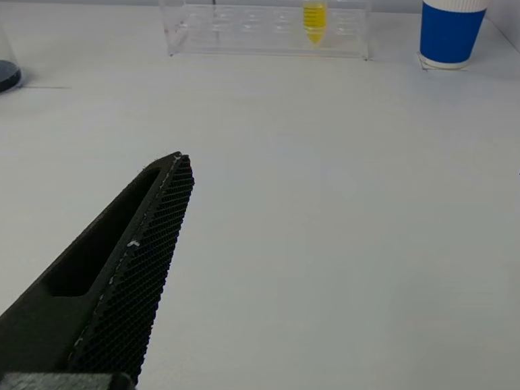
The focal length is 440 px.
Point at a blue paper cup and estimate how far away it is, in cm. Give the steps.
Position in the image: (453, 7)
Opposite edges: (421, 18), (481, 22)
Span in the image = sqrt((481 - 421)**2 + (22 - 18)**2) = 60 px
Real span ~ 6.3 cm
Distance from the camera = focal length * real span / span in the image = 440 * 6.3 / 60 = 46.2 cm
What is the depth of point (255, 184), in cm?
33.2
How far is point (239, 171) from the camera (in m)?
0.343
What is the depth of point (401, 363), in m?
0.222
